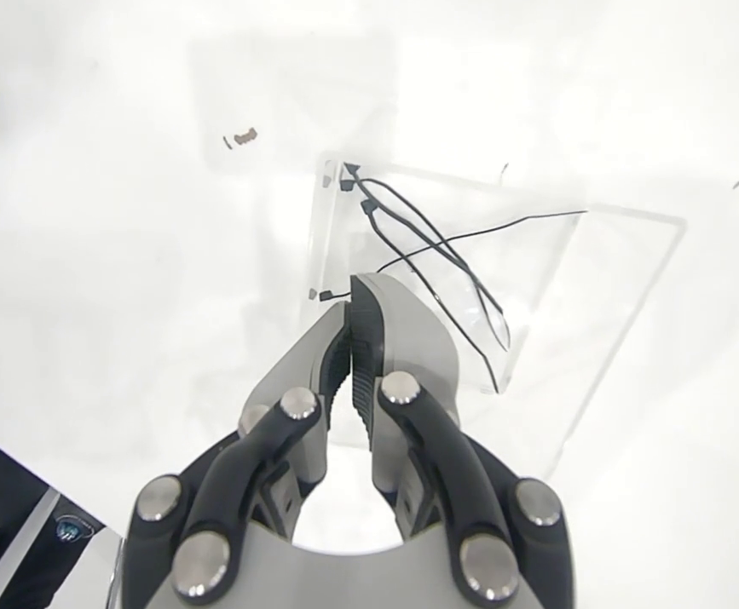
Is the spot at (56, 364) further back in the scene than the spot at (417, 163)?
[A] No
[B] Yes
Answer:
[B] Yes
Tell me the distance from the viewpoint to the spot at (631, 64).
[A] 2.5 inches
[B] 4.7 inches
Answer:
[B] 4.7 inches
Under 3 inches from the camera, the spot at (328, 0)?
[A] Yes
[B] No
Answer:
[B] No
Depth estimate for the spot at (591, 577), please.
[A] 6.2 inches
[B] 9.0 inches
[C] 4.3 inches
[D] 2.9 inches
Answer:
[B] 9.0 inches
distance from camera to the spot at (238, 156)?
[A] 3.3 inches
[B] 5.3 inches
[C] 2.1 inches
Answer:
[B] 5.3 inches
